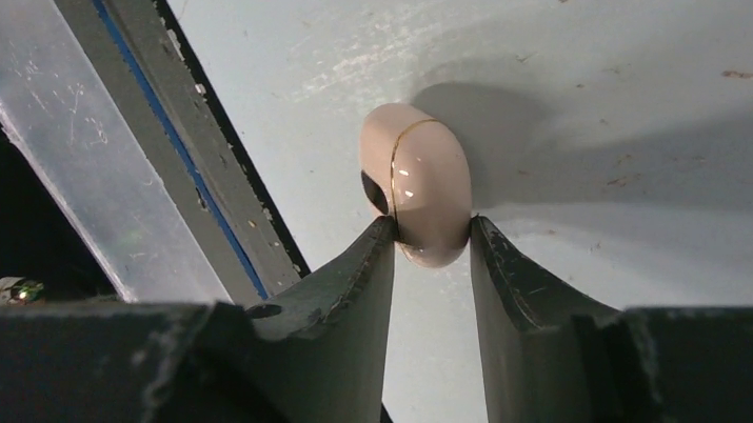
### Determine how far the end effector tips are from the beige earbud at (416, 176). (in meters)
It measures 0.028 meters.

